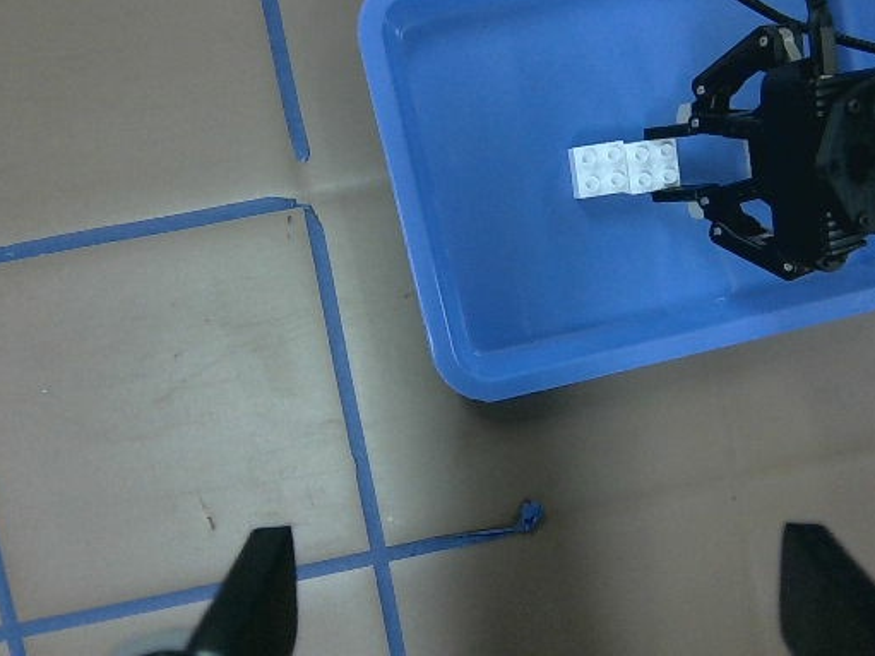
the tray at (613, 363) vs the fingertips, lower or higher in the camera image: higher
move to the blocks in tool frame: 3.0in right, 2.8in up, 13.6in forward
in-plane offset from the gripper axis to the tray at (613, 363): 2.8in right, 2.0in down
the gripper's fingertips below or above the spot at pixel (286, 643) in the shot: above
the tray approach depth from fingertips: 13.1in
